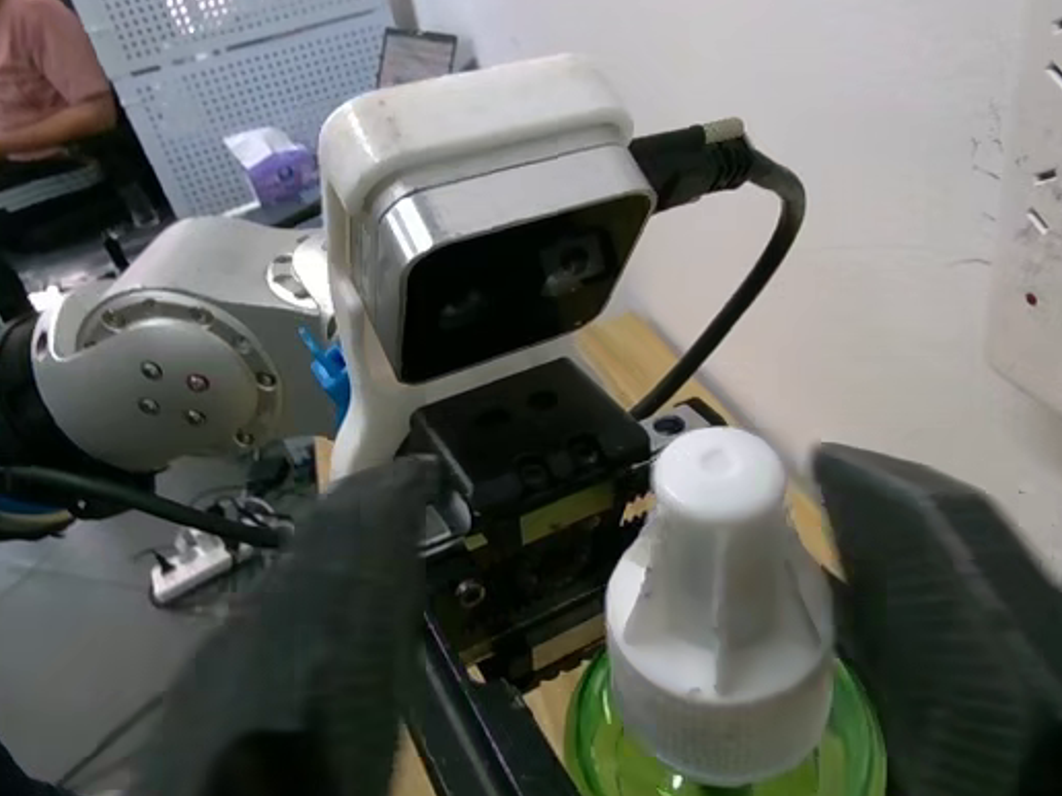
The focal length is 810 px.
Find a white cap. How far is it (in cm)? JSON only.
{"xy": [719, 601], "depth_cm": 8.8}
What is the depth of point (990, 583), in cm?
6.9
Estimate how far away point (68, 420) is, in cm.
22.1
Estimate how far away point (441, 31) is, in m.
1.055
